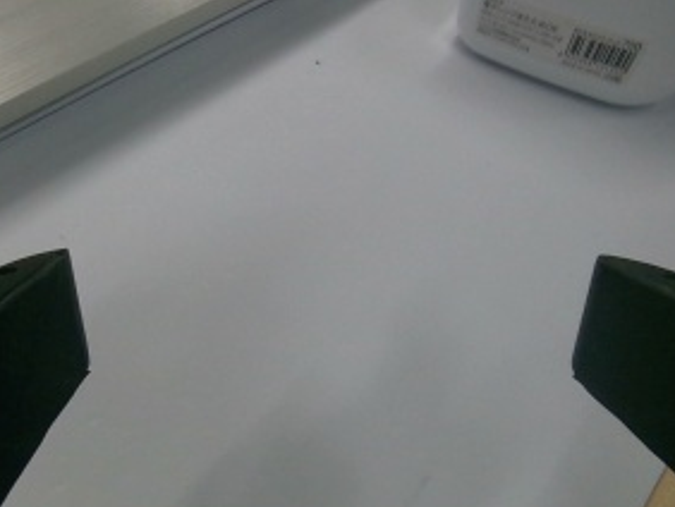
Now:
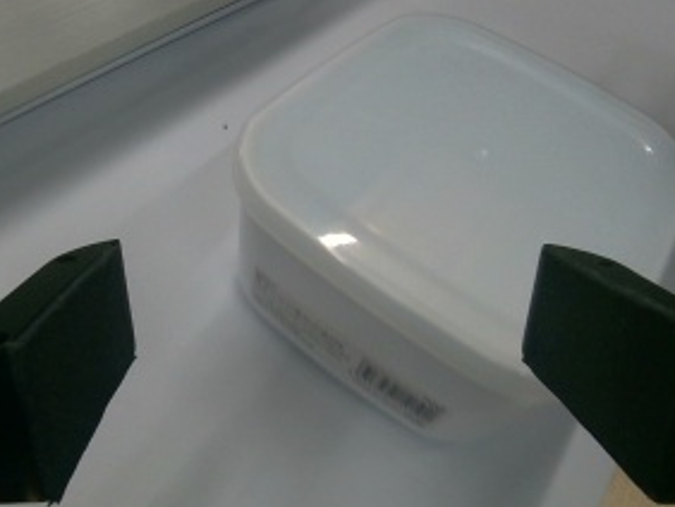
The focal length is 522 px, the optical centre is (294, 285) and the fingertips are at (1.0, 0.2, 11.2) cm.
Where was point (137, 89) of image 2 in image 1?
[239, 38]
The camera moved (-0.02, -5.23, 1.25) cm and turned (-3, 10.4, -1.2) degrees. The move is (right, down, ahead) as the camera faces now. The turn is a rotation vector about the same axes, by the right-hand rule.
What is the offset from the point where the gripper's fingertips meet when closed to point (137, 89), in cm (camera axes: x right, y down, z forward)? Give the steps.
Same point in image 1: (239, 38)
Lens distortion: small
Corrected for the turn = (239, 38) rotated by (3, -10.4, 1.2) degrees = (143, -8)
Disparity in y = -8 - 89 = -97 px
Pixels from centre = -8 - 285 = -293 px
Depth = (focal length * move down - pixels from centre * move ahead) / disparity = (522 * (-5.23) - (-293) * 1.25) / (-97) = (-2730.06 - (-366.25)) / (-97) = -2363.81 / (-97) = 24.4 cm
Right of the camera = (x - centre x) * depth / focal length = (137 - 294) * 24.4 / 522 = -7.3 cm
Down from the camera = (y - centre y) * depth / focal length = (89 - 285) * 24.4 / 522 = -9.2 cm
Offset = (right, down, depth) - fingertips = (-7.3, -9.2, 24.4) - (1.0, 0.2, 11.2) = (-8.3, -9.4, 13.2) cm
Would closing now pinch that exact spot? no
